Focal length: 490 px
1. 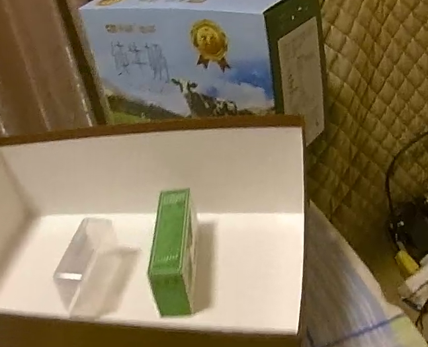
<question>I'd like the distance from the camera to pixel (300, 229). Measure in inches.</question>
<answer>About 19.8in.</answer>
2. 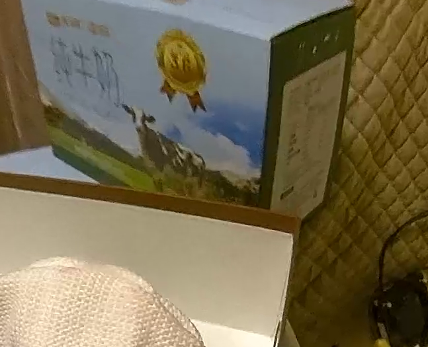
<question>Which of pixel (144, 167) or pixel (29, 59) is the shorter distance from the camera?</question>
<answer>Pixel (144, 167).</answer>
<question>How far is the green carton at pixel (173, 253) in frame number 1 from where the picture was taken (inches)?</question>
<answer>About 16.4in.</answer>
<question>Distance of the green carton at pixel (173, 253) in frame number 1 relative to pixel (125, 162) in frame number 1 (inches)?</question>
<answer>About 5.5in.</answer>
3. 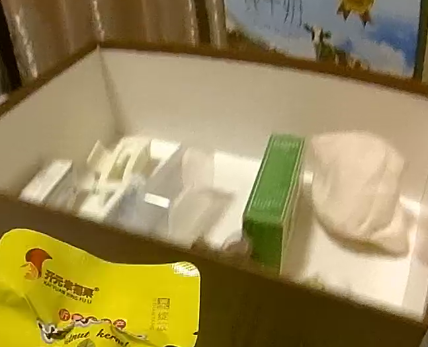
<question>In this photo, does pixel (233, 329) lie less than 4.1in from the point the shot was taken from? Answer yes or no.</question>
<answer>No.</answer>
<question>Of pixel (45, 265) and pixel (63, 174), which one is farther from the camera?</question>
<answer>Pixel (63, 174).</answer>
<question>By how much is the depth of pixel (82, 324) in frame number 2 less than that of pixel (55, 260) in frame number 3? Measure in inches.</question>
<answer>1.8in.</answer>
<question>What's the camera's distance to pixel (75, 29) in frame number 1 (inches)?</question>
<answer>About 55.7in.</answer>
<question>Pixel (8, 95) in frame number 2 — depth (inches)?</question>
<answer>About 56.7in.</answer>
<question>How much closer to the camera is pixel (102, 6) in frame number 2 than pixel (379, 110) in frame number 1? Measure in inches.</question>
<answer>16.6in.</answer>
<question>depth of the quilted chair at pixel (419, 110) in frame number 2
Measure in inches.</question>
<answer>About 23.4in.</answer>
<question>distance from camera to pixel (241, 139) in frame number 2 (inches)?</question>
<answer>About 13.3in.</answer>
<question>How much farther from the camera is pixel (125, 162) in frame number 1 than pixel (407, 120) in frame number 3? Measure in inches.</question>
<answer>4.6in.</answer>
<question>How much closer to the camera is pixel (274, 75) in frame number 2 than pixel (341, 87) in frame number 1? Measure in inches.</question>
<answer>17.0in.</answer>
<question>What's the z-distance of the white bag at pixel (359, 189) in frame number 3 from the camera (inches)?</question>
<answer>About 14.9in.</answer>
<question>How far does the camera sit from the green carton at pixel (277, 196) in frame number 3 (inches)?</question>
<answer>About 14.3in.</answer>
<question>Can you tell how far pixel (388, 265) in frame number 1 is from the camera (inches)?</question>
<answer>About 33.6in.</answer>
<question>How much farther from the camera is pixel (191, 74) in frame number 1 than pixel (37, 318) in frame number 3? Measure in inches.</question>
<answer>16.5in.</answer>
